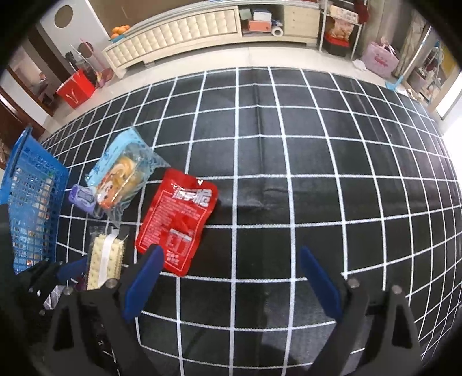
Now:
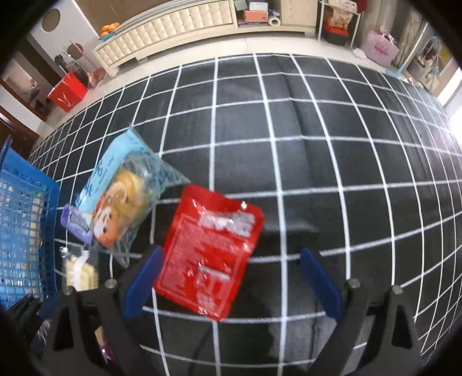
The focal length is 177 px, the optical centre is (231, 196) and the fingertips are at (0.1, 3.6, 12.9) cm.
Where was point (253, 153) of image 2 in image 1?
[220, 148]
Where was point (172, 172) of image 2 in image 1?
[159, 159]
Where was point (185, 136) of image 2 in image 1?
[172, 135]
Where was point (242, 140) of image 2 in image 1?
[214, 138]
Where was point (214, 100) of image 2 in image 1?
[198, 108]
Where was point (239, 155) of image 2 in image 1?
[209, 149]
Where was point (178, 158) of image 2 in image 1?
[166, 150]
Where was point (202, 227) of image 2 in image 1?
[175, 199]
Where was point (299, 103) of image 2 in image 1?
[265, 109]
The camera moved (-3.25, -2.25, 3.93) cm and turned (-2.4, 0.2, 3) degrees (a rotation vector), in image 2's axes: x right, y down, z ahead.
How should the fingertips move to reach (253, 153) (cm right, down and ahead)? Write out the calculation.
Match in image 1: (220, 148)
Lens distortion: small
Without the rotation = (220, 148) rotated by (2.4, -0.2, -3) degrees = (217, 141)
Parallax in x = 217 − 253 = -36 px
Pixels from centre = 217 − 231 = -14 px
Depth = (focal length × move right − pixels from centre × move ahead) ÷ parallax = (177 × (-3.25) − (-14) × 3.93) ÷ (-36) = (-575.25 − (-55.02)) ÷ (-36) = -520.23 ÷ (-36) = 14.5 cm
Right of the camera = (x − centre x) × depth ÷ focal length = (253 − 231) × 14.5 ÷ 177 = 1.8 cm
Down from the camera = (y − centre y) × depth ÷ focal length = (153 − 196) × 14.5 ÷ 177 = -3.5 cm
From the fingertips = (right, down, depth) − fingertips = (1.8, -3.5, 14.5) − (0.1, 3.6, 12.9) = (1.7, -7.1, 1.6) cm
Would closing now pinch that exact spot? no
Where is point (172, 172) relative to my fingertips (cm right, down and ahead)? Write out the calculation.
Match in image 1: (159, 159)
Lens distortion: too large to triangulate
Estimated depth ≈ 13.8 cm
Right of the camera ≈ -4.8 cm
Down from the camera ≈ -2.0 cm
From the fingertips = (right, down, depth) − fingertips = (-4.8, -2.0, 13.8) − (0.1, 3.6, 12.9) = (-4.9, -5.6, 0.9) cm
Would closing now pinch that exact spot? no
